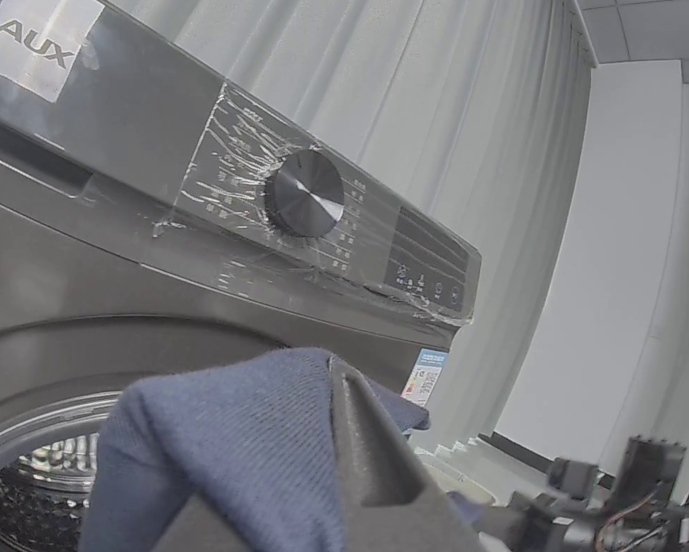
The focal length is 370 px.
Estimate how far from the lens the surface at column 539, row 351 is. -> 2302 mm.
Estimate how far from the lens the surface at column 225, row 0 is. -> 598 mm.
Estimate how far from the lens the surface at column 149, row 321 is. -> 219 mm.
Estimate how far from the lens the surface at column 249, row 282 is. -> 245 mm.
